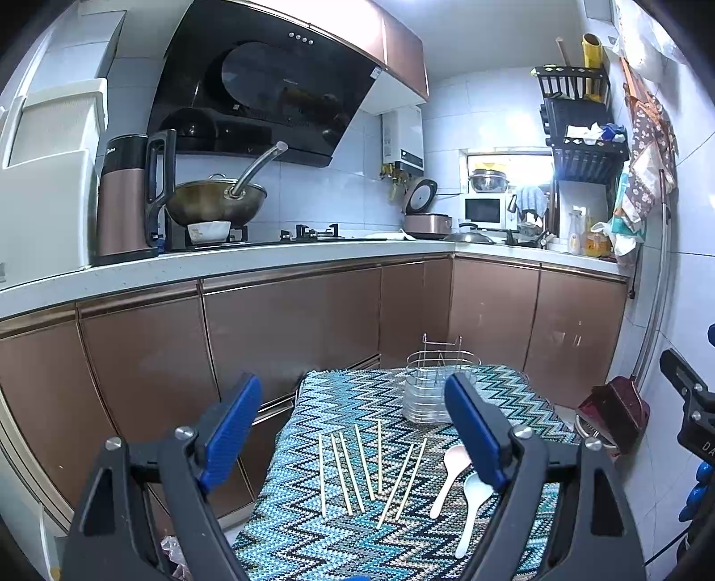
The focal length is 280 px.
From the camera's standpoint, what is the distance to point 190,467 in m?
0.06

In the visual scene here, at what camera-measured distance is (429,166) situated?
1.83m

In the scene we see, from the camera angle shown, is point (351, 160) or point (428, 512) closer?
point (428, 512)

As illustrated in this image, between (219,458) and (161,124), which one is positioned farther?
(161,124)

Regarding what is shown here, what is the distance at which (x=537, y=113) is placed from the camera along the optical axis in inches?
47.29

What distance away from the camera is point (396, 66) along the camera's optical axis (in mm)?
986

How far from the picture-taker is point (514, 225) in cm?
147.0

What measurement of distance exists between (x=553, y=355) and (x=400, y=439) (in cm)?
100.6

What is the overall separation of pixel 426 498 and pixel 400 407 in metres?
0.25

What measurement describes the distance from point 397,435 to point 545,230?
1.45m

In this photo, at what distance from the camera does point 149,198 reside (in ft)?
1.31

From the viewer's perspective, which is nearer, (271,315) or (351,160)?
(271,315)

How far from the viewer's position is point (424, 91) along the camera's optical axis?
47.12 inches

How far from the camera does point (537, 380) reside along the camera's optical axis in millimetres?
1082

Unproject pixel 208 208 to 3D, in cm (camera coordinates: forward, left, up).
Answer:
(61.7, 38.0, 24.1)

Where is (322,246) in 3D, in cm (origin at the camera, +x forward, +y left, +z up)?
(67.4, 7.9, 13.8)

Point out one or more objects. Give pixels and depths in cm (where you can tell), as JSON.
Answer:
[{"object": "pale blue spoon", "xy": [474, 505], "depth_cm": 28.8}, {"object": "pink spoon", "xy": [452, 474], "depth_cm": 35.9}, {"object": "blue zigzag cloth", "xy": [313, 536]}]

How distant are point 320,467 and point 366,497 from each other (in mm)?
98
